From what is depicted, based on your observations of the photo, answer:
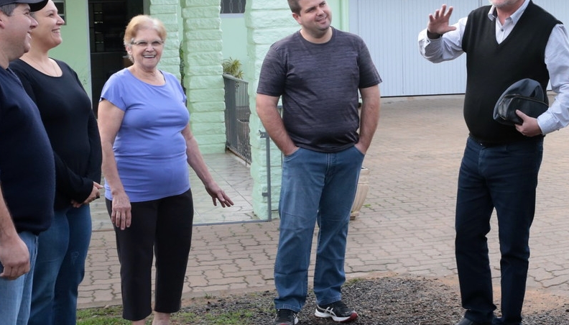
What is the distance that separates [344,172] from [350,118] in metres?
0.35

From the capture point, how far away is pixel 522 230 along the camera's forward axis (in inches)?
232

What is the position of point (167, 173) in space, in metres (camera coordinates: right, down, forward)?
(-0.65, 0.07, 6.18)

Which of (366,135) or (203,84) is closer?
(366,135)

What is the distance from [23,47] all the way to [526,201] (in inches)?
110

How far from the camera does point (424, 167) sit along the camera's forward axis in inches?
572

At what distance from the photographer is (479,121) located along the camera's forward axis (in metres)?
5.91

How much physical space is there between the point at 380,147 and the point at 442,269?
8.56 metres

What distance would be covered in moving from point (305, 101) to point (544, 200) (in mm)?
5686

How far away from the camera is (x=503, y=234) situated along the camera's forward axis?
595 cm

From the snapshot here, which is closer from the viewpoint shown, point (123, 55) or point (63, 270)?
point (63, 270)

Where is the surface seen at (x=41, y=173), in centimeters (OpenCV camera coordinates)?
(-100, 5, 469)

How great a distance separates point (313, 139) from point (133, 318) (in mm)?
1495

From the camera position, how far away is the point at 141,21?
619 centimetres

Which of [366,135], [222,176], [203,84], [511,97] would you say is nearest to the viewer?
[511,97]

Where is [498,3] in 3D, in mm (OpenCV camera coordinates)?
(1170, -874, 5845)

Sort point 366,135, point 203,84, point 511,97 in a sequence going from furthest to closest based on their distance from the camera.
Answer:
point 203,84
point 366,135
point 511,97

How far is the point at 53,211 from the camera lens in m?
4.98

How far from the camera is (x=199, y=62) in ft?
50.5

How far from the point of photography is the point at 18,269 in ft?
14.1

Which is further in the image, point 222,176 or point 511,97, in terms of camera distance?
point 222,176

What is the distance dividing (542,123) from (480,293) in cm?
120

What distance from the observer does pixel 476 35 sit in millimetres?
6105
